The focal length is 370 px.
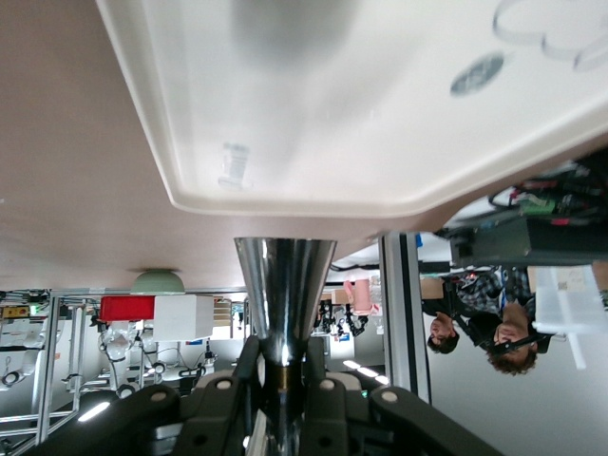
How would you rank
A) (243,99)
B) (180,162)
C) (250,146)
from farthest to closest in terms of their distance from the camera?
(180,162), (250,146), (243,99)

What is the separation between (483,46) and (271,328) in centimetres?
13.3

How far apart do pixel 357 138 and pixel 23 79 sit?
16.1 cm

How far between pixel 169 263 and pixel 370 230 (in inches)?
19.04

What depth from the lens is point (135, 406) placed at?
0.105 metres

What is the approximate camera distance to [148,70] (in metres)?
0.144

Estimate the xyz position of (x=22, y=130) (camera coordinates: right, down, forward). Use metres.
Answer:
(-0.153, -0.055, 0.197)

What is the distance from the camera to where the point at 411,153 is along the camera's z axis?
23.9 cm

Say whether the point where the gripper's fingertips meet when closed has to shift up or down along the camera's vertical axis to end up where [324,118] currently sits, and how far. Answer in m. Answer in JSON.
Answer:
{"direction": "up", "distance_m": 0.121}

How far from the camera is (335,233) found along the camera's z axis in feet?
1.647

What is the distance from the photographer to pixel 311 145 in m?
0.223

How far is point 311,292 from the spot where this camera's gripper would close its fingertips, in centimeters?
5.5

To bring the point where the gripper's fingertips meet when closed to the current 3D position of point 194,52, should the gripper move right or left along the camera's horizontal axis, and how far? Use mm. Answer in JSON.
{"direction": "left", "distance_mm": 32}

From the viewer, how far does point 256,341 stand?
151mm

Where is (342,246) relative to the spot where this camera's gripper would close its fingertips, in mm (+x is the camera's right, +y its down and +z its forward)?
(71, -38, 465)

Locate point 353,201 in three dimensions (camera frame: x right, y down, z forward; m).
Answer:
(0.044, -0.028, 0.347)

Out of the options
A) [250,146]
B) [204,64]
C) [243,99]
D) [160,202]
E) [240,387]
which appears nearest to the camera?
[240,387]

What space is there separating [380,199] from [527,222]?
17.9 centimetres

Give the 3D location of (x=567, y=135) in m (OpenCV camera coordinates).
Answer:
(0.142, -0.053, 0.199)

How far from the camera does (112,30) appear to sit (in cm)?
10.8

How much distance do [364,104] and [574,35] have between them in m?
0.084

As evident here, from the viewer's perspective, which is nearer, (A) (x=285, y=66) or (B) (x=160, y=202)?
(A) (x=285, y=66)

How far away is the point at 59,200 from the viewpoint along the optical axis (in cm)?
32.2

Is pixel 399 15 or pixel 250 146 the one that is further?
pixel 250 146

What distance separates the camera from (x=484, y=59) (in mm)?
147

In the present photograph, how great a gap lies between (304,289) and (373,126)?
11.3 cm

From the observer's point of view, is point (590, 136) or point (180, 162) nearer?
point (590, 136)
